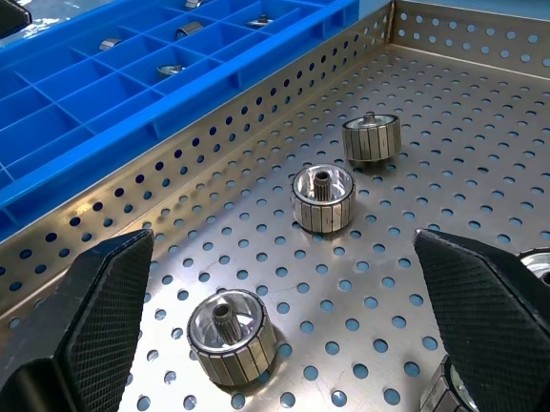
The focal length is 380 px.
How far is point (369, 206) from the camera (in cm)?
22.0
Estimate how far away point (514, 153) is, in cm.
23.3
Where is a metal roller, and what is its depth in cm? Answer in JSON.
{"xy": [231, 332], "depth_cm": 15.0}
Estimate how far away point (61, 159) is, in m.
0.199
